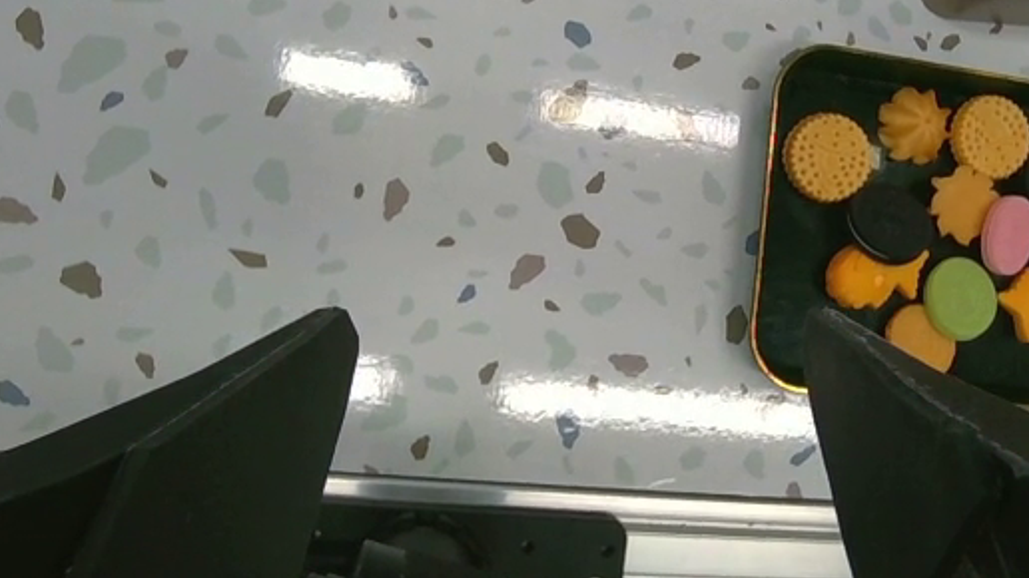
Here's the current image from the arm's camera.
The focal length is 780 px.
Which way, left or right, should you tell someone standing behind the camera and facing the same way to turn so the orange cookie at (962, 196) is straight ahead? right
Suppose the planner mirrors the frame horizontally. Which side, right or left, holds the dark round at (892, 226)? left
